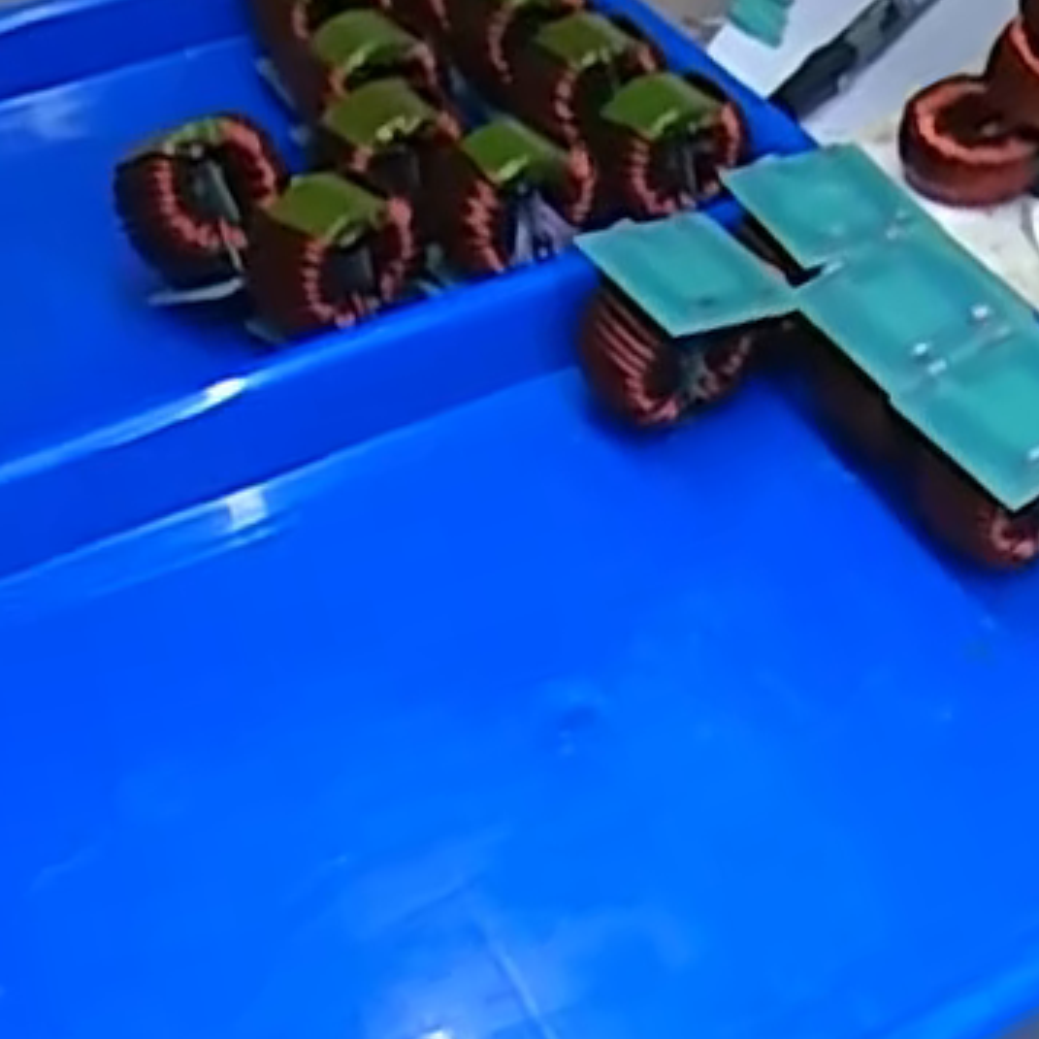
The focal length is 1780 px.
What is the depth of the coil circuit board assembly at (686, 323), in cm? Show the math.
Edge pixels: (674, 214), (674, 428)
Physical size ≈ 5.7 cm
Size in pixels = 428 − 214 = 214 px
Depth = focal length × physical size / size in pixels = 1780 × 5.7 / 214 = 47.4 cm
